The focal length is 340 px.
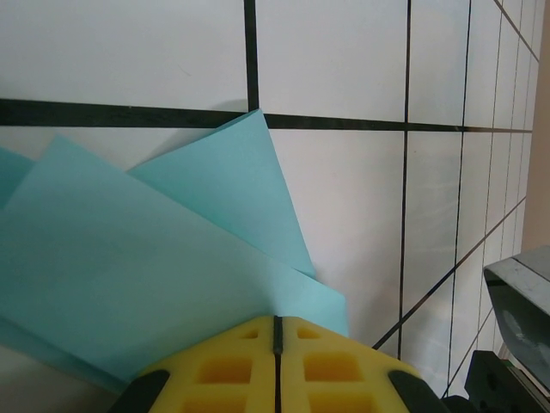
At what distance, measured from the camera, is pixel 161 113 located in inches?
2.70

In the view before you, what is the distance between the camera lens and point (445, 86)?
0.196m

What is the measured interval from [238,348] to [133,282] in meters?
0.026

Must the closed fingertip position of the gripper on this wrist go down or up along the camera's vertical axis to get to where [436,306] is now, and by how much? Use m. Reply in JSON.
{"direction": "down", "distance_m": 0.031}

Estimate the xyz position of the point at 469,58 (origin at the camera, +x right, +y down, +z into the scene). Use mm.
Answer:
(132, -101, 227)

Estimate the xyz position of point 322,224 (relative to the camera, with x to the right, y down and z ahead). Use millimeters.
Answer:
(17, 5, 115)

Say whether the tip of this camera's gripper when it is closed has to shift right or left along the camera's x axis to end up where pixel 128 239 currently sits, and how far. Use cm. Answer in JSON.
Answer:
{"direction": "left", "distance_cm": 3.0}

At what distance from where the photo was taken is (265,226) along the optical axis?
3.71 inches

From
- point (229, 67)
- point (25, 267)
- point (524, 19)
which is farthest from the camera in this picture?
point (524, 19)

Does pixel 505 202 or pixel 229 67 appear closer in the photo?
pixel 229 67

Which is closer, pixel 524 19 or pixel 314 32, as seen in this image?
pixel 314 32

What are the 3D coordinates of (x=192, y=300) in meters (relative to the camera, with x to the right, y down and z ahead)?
(-0.019, 0.021, 0.078)

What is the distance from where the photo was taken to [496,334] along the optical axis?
1.407 ft

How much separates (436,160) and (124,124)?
0.181 m

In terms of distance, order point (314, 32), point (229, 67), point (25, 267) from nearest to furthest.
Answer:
point (25, 267) < point (229, 67) < point (314, 32)

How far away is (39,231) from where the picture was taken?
55 mm

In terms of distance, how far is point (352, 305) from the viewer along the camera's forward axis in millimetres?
136

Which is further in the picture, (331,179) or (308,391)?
(331,179)

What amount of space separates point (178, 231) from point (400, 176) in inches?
4.72

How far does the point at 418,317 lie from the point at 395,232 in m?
0.069

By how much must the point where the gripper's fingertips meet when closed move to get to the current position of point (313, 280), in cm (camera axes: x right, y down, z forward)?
(1.2, -1.1, 1.7)

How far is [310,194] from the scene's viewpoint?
0.356 feet

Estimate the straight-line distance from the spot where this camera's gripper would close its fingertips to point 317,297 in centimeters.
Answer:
2.4

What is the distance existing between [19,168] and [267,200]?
56 millimetres

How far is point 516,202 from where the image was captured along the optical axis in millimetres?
452

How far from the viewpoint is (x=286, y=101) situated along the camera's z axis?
96mm
